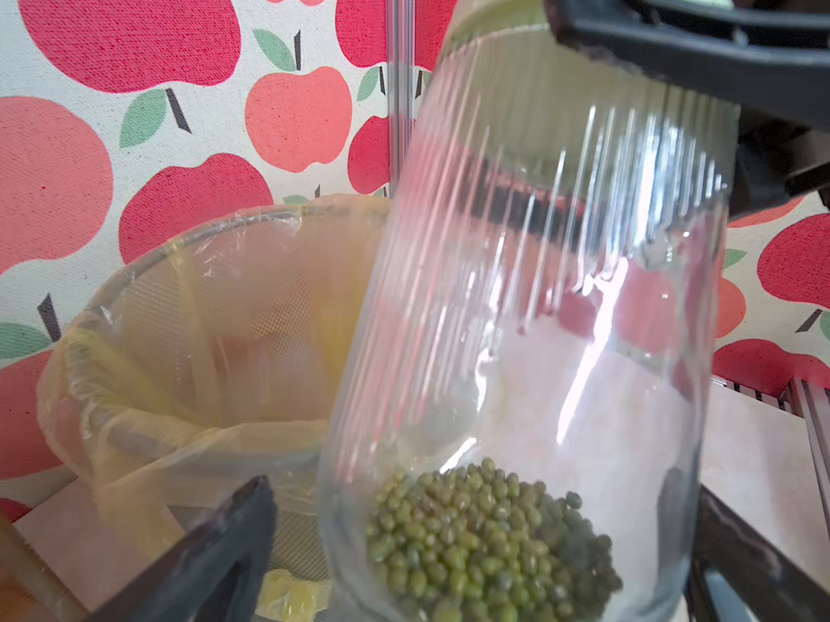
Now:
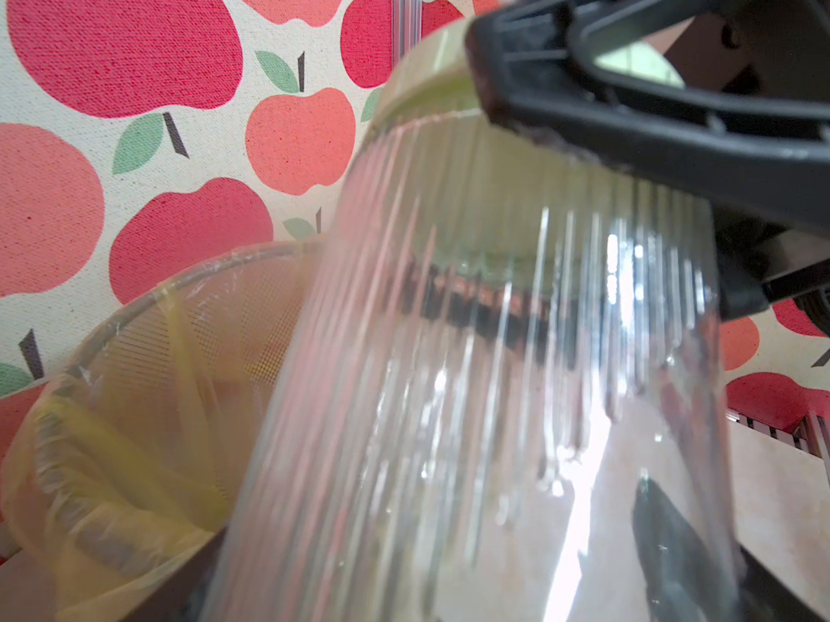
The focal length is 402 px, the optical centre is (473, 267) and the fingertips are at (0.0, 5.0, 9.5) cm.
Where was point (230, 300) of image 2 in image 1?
[235, 258]
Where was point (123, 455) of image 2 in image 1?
[142, 390]
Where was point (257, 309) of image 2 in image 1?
[260, 270]
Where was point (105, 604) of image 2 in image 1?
[135, 478]
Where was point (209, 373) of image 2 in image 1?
[217, 327]
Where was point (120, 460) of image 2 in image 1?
[139, 393]
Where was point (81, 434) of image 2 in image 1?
[105, 361]
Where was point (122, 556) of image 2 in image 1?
[147, 446]
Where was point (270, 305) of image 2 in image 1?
[272, 265]
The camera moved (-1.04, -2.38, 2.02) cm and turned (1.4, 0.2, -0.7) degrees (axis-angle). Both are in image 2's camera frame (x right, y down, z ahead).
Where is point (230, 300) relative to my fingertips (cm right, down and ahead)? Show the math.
Match in image 1: (235, 258)
Lens distortion: small, but non-square pixels can throw off triangulation
Depth by eye ≈ 28.9 cm
Right of the camera ≈ -17.4 cm
Down from the camera ≈ 2.2 cm
Offset = (right, down, depth) - fingertips = (-17.4, 2.2, 28.9) - (0.0, 5.0, 9.5) = (-17.4, -2.8, 19.4) cm
Would closing now pinch that exact spot? no
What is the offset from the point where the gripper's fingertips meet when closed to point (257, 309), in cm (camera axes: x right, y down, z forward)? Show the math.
Match in image 1: (260, 270)
Lens distortion: small
Without the rotation = (260, 270) rotated by (-1.4, -0.2, 0.7) degrees = (258, 277)
Shift in y = 277 - 309 = -32 px
Pixels from centre = 277 - 267 = 10 px
Depth = (focal length · move down - pixels from centre · move ahead) / shift = (402 · (-2.38) - 10 · 2.02) / (-32) = (-956.76 - 20.2) / (-32) = -976.96 / (-32) = 30.5 cm
Right of the camera ≈ -16.4 cm
Down from the camera ≈ 3.0 cm
Offset = (right, down, depth) - fingertips = (-16.4, 3.0, 30.5) - (0.0, 5.0, 9.5) = (-16.4, -2.0, 21.0) cm
Would closing now pinch that exact spot? no
